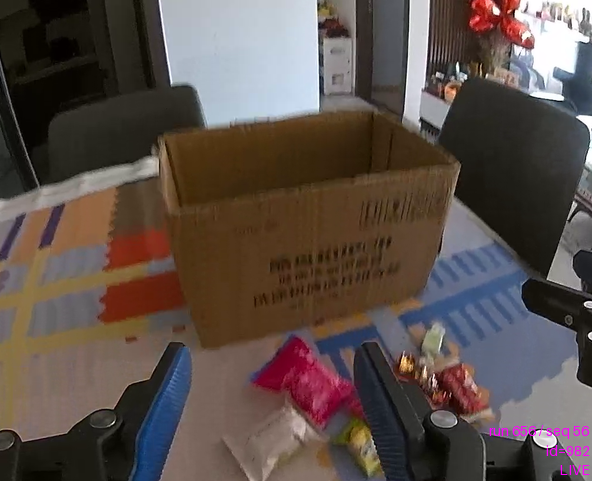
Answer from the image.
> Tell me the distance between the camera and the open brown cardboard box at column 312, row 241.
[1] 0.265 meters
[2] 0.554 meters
[1]
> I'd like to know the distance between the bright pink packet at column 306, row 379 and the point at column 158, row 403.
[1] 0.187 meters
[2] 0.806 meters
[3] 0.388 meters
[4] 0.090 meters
[1]
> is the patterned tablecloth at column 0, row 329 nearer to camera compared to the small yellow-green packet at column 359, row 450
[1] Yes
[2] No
[2]
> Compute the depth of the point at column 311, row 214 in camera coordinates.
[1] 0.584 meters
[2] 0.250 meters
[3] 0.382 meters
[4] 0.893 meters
[2]
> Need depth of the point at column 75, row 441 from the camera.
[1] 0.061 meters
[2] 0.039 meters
[1]
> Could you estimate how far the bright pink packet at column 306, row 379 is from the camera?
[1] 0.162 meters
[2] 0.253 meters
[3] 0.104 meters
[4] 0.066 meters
[2]
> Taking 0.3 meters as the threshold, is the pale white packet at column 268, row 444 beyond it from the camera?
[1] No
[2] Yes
[1]
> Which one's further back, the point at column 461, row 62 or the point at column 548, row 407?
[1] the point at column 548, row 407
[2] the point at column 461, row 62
[2]
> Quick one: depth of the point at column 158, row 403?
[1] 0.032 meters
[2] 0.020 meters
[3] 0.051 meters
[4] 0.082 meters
[4]
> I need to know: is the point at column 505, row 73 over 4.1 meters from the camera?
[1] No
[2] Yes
[1]
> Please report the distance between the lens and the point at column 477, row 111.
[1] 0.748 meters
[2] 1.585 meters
[1]
